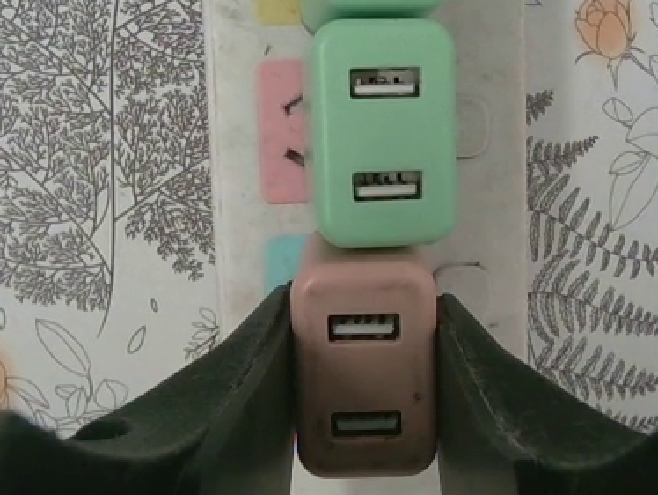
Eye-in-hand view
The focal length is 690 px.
If I'm looking through this camera, how far away is the spot at (x=83, y=235)?
Answer: 198 mm
How far from the camera would you say the spot at (x=424, y=328) is?
Answer: 121 mm
Which is closer: the spot at (x=248, y=141), the spot at (x=636, y=43)?
Answer: The spot at (x=248, y=141)
